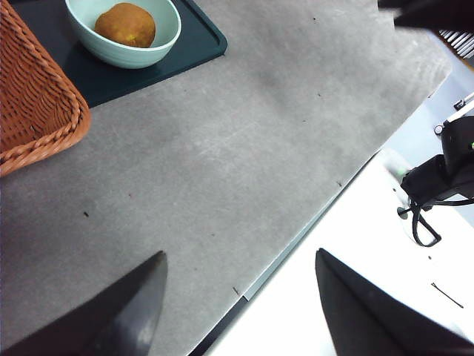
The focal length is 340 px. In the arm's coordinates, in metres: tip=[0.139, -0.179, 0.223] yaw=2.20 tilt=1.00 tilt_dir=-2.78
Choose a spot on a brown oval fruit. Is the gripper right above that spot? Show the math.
Brown oval fruit: at (127, 25)
Going straight down, the gripper lands at: (151, 341)
Offset right in the picture ≈ -0.081 m
Offset up in the picture ≈ 0.300 m
Picture right, in the arm's axes = (cos(yaw), sin(yaw)) = (cos(2.20), sin(2.20)) = (-0.589, 0.808)
Picture up, in the arm's axes = (-sin(yaw), cos(yaw)) = (-0.808, -0.589)
Move = offset right × picture right + offset up × picture up = -0.081 × (-0.589, 0.808) + 0.300 × (-0.808, -0.589) = (-0.195, -0.242) m
Target = tip + move = (0.139, -0.179) + (-0.195, -0.242) = (-0.056, -0.421) m
Distance to move = √((-0.195)² + (-0.242)²) = 0.311 m
Lined up (within 0.02 m)? 0.311 ≥ 0.02, so no
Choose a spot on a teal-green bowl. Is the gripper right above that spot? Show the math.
Teal-green bowl: at (84, 11)
Going straight down, the gripper lands at: (151, 341)
Offset right in the picture ≈ -0.131 m
Offset up in the picture ≈ 0.325 m
Picture right, in the arm's axes = (cos(yaw), sin(yaw)) = (cos(2.20), sin(2.20)) = (-0.589, 0.808)
Picture up, in the arm's axes = (-sin(yaw), cos(yaw)) = (-0.808, -0.589)
Move = offset right × picture right + offset up × picture up = -0.131 × (-0.589, 0.808) + 0.325 × (-0.808, -0.589) = (-0.185, -0.297) m
Target = tip + move = (0.139, -0.179) + (-0.185, -0.297) = (-0.046, -0.476) m
Distance to move = √((-0.185)² + (-0.297)²) = 0.350 m
Lined up (within 0.02 m)? 0.350 ≥ 0.02, so no
